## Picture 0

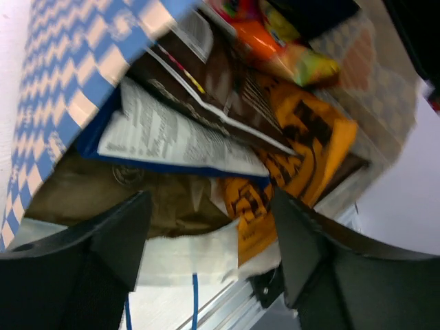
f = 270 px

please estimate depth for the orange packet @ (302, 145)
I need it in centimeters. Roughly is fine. 21 centimetres
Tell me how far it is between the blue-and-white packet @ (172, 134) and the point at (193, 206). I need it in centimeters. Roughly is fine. 10 centimetres
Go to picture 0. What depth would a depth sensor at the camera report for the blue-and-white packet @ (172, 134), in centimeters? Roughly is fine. 17 centimetres
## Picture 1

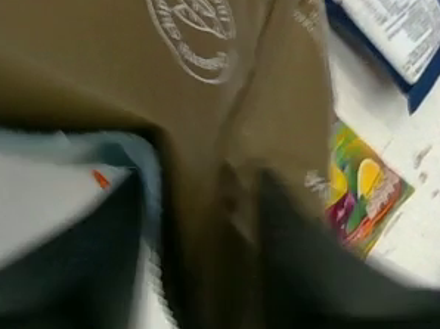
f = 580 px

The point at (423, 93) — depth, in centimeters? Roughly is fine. 36 centimetres
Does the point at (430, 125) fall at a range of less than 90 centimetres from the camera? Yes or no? yes
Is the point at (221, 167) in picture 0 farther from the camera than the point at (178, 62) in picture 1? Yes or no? yes
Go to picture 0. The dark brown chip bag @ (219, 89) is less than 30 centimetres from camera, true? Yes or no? yes
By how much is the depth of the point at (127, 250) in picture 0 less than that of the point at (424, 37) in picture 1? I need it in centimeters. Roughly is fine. 24 centimetres
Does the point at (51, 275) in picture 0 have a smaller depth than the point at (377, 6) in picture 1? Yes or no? yes
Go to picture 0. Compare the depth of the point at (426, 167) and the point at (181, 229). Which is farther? the point at (426, 167)
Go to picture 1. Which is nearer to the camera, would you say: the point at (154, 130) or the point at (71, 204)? the point at (154, 130)
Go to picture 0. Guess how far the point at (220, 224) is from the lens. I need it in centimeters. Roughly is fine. 26 centimetres
